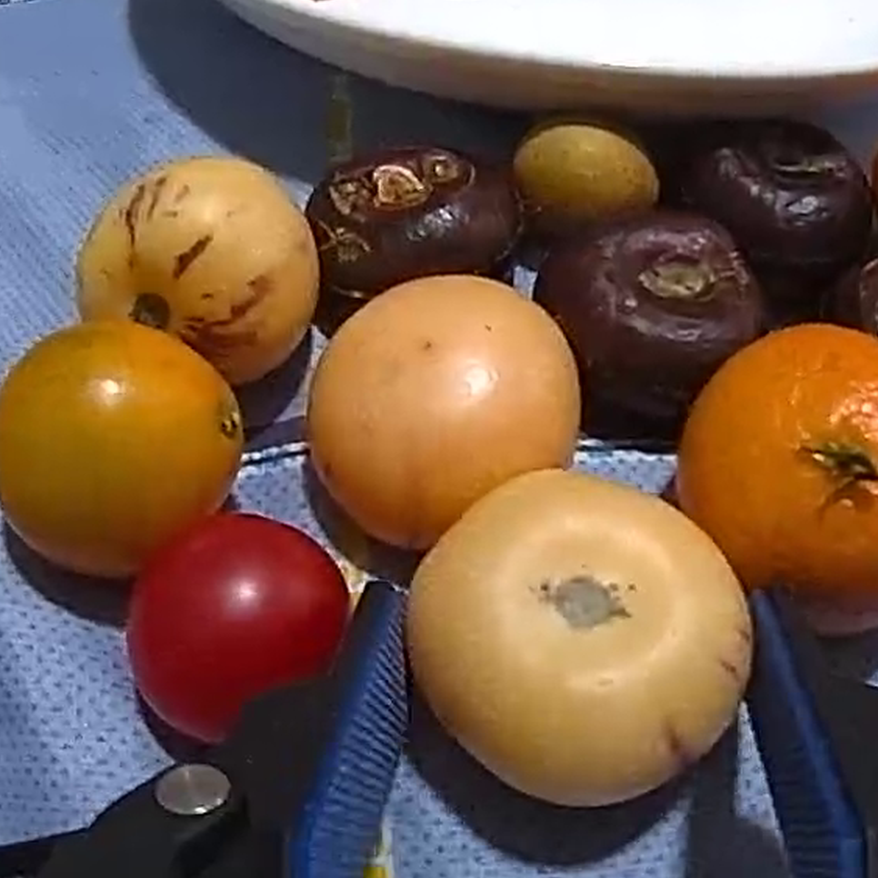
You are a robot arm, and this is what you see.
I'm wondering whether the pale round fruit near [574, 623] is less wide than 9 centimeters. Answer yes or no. Yes
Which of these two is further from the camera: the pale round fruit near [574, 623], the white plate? The white plate
